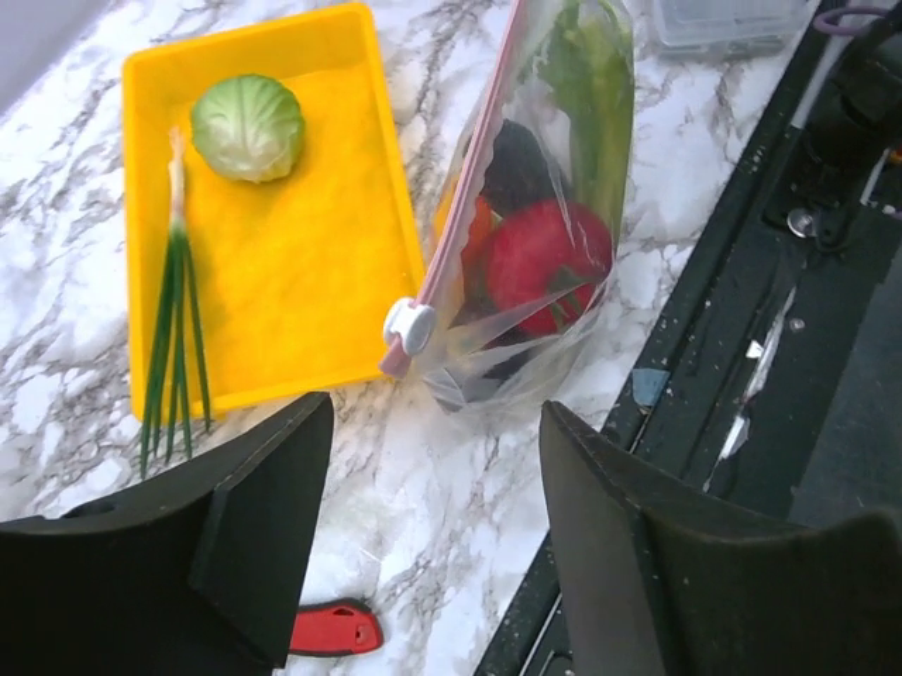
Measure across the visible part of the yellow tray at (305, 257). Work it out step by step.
True size: about 24.5 cm
Edges: (126, 240), (405, 182)
Size in pixels = sqrt((405 - 126)^2 + (240 - 182)^2) = 285 px
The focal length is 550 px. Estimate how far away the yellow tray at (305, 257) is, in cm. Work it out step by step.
Depth = focal length * true size / size in pixels = 550 * 24.5 / 285 = 47.3 cm
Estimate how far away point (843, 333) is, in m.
0.466
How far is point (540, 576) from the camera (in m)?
0.431
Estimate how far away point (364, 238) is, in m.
0.522
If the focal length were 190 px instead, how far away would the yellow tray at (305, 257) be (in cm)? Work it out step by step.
Depth = focal length * true size / size in pixels = 190 * 24.5 / 285 = 16.3 cm
